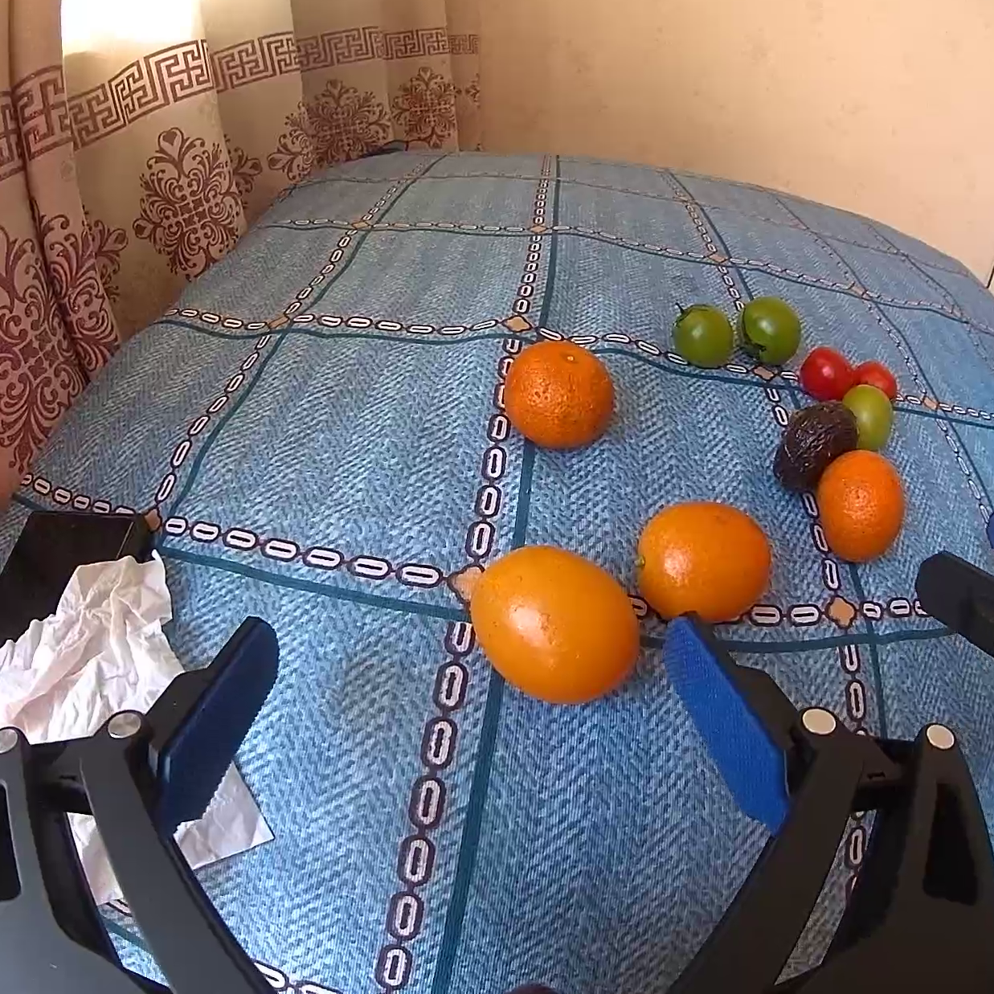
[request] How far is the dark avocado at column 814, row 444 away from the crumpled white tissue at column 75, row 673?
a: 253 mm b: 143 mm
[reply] a
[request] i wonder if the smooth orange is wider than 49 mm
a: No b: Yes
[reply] a
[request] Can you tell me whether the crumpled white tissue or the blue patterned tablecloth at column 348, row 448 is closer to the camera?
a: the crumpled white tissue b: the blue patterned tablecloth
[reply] a
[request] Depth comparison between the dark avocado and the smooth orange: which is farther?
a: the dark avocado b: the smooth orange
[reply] a
